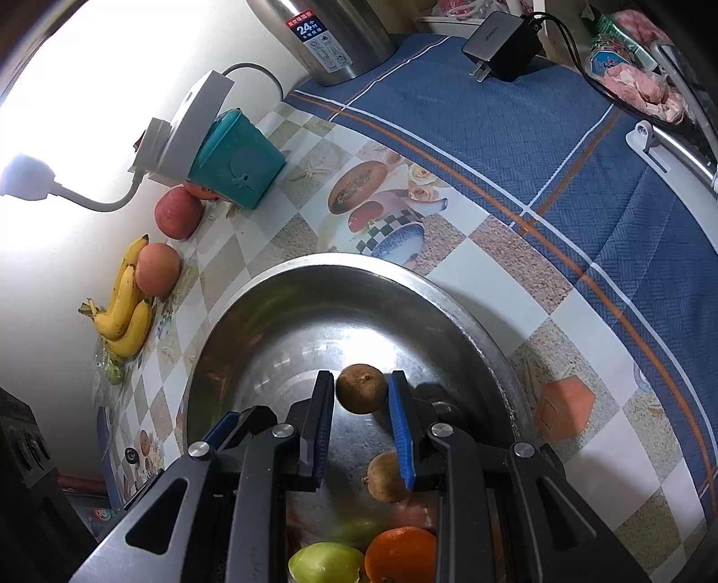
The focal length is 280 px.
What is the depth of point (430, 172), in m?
0.163
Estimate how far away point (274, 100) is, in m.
0.327
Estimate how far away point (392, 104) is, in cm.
20.4
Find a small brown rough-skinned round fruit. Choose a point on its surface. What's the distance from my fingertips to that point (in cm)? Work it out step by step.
Where the fingertips would meet: pixel (359, 384), depth ≈ 12.9 cm
Small brown rough-skinned round fruit: pixel (362, 387), depth ≈ 12.5 cm
Ahead = object depth − fingertip depth = 12.5 − 12.9 = -0.4 cm
Right of the fingertips ≈ 0.1 cm
Down from the fingertips ≈ 0.1 cm
Straight-line distance = √(ahead² + right² + down²) = √((-0.4)² + 0.1² + 0.1²) = 0.4 cm
